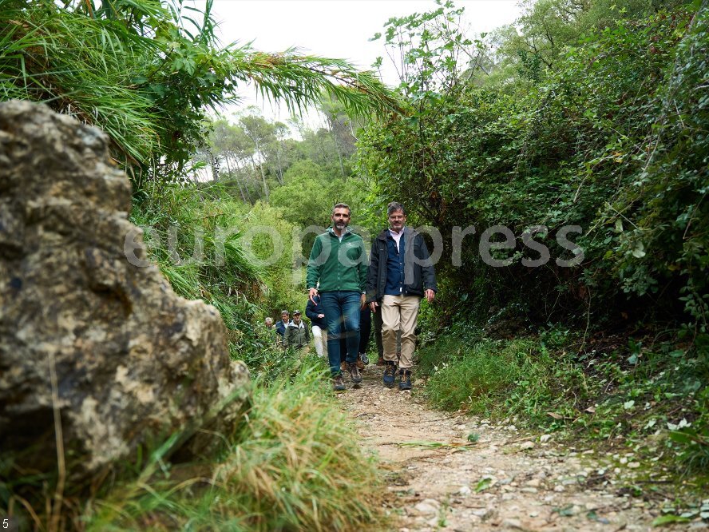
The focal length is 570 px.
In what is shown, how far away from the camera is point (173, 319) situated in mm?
2321

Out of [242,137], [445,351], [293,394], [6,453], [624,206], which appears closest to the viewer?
[6,453]

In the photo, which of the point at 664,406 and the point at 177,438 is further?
the point at 664,406

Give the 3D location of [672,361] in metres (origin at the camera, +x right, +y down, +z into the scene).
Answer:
(2.30, 0.69, 4.09)

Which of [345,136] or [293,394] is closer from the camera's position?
[293,394]

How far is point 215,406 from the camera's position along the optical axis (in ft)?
8.03

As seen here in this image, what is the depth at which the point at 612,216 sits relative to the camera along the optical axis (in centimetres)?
444

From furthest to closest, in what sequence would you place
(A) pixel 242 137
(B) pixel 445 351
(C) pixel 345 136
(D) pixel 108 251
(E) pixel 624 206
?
1. (A) pixel 242 137
2. (C) pixel 345 136
3. (B) pixel 445 351
4. (E) pixel 624 206
5. (D) pixel 108 251

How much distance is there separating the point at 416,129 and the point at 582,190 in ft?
6.94

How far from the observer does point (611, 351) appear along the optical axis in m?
4.82

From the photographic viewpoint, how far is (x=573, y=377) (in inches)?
181

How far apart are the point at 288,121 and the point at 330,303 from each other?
2.03 m

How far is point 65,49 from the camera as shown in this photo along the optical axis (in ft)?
13.5

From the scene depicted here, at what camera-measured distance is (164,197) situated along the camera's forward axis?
5.13 m

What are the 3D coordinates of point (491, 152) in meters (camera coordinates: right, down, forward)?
(1.63, -1.34, 6.74)

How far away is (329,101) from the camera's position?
5.92 metres

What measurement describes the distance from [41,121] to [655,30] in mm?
5492

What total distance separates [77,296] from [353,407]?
3691 mm

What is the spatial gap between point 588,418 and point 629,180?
6.61 feet

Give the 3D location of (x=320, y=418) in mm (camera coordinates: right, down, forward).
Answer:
(-171, 768, 2861)

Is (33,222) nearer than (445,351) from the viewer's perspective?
Yes

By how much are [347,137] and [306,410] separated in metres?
43.7

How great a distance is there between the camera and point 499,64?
3151cm
